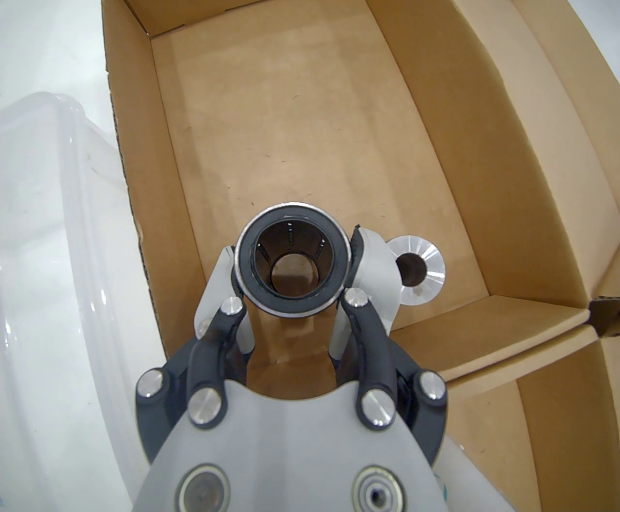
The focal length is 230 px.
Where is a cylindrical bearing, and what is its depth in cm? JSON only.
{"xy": [281, 274], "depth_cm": 17.1}
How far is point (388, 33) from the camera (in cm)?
18.4
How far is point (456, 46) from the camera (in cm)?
13.3
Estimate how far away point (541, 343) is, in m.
0.103
